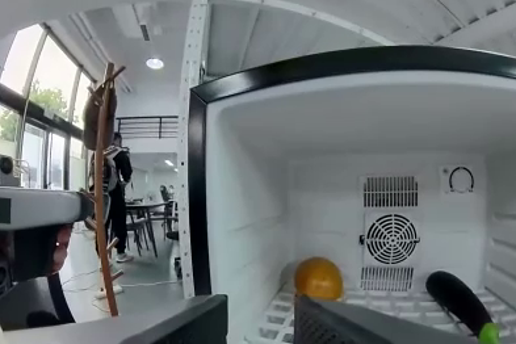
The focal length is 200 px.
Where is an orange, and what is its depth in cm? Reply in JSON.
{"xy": [319, 279], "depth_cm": 24.8}
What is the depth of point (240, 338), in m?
0.19
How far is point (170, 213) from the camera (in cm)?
370.5
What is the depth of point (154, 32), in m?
3.29
